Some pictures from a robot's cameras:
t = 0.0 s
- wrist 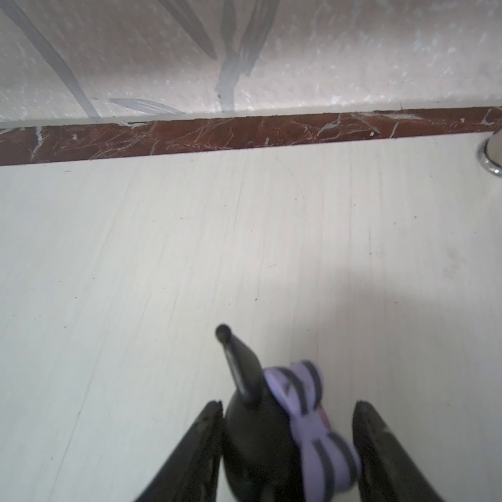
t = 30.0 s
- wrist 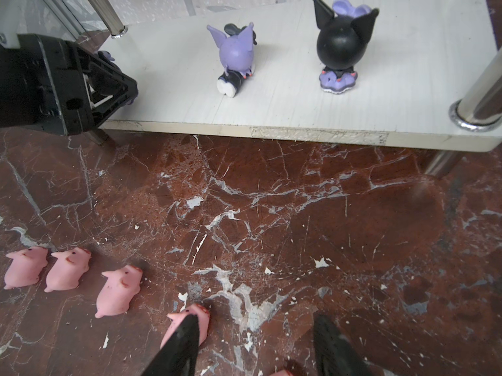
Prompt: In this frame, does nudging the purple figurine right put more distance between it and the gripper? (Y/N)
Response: N.

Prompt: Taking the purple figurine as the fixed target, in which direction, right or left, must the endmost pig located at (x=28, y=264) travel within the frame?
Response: right

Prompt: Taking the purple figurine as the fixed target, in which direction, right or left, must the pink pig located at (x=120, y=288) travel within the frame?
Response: right

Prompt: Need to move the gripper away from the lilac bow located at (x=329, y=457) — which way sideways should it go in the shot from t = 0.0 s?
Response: left

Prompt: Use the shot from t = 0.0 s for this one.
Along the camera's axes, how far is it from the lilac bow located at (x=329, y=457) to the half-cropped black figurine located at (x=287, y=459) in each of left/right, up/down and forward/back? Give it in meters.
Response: left 0.010; down 0.001; forward 0.000

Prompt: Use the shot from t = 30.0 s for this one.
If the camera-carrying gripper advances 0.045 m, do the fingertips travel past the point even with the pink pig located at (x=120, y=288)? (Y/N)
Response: N.

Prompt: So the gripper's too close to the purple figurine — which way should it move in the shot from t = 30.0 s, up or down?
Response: down

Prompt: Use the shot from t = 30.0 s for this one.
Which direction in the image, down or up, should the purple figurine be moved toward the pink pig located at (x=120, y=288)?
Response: down

